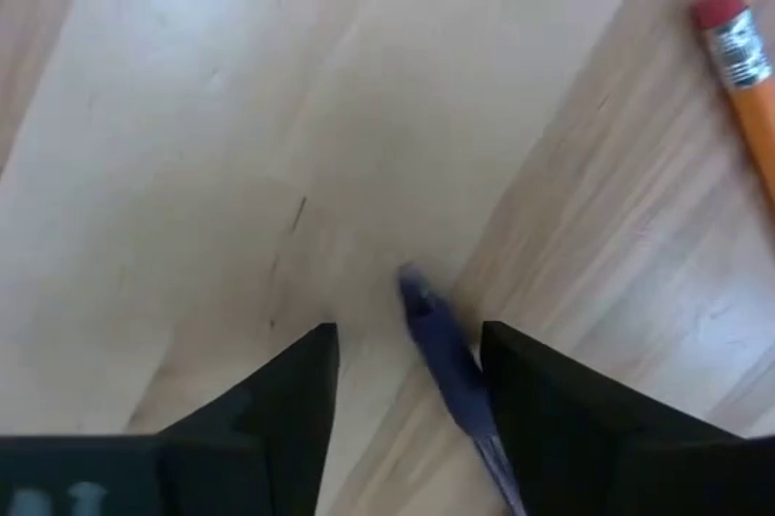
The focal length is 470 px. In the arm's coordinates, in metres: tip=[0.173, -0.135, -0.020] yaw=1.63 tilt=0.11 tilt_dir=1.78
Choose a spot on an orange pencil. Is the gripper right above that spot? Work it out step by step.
Orange pencil: pixel (758, 113)
Where the gripper would land: (406, 343)
Gap right in the picture ~ 0.063 m
Gap up in the picture ~ 0.052 m
Picture right, in the arm's axes = (cos(yaw), sin(yaw)) = (cos(1.63), sin(1.63)) = (-0.059, 0.998)
Picture up, in the arm's axes = (-sin(yaw), cos(yaw)) = (-0.998, -0.059)
Move = gap right * picture right + gap up * picture up = 0.063 * (-0.059, 0.998) + 0.052 * (-0.998, -0.059) = (-0.056, 0.060) m
Target = tip + move = (0.173, -0.135) + (-0.056, 0.060) = (0.117, -0.075) m
Distance to move = sqrt((-0.056)**2 + 0.060**2) = 0.082 m
Lined up (within 0.02 m)? 0.082 >= 0.02, so no
